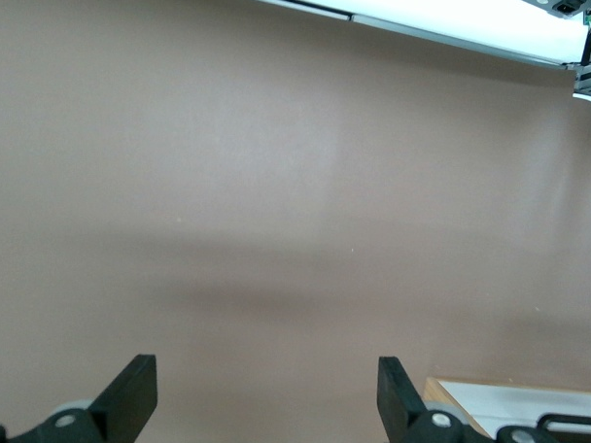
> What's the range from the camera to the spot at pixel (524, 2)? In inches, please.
19.4 inches
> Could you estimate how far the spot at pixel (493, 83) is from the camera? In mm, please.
606 millimetres
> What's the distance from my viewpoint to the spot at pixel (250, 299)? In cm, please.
60.1 centimetres
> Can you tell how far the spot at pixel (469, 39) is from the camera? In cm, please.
56.9 centimetres
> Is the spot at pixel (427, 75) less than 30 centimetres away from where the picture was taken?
no
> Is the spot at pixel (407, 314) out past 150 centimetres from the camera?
no
